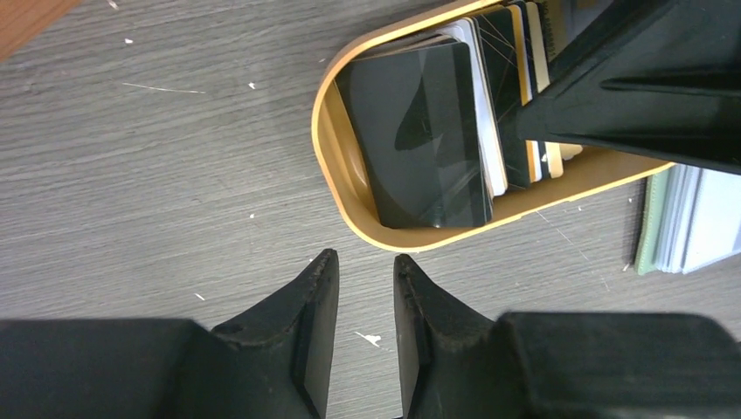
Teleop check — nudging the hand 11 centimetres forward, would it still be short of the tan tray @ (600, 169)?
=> No.
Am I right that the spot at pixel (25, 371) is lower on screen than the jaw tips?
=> Yes.
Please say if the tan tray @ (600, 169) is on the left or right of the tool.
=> Should be right.
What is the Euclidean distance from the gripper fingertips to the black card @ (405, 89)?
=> Estimated at 2.7 inches.
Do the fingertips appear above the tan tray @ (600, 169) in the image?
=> No.
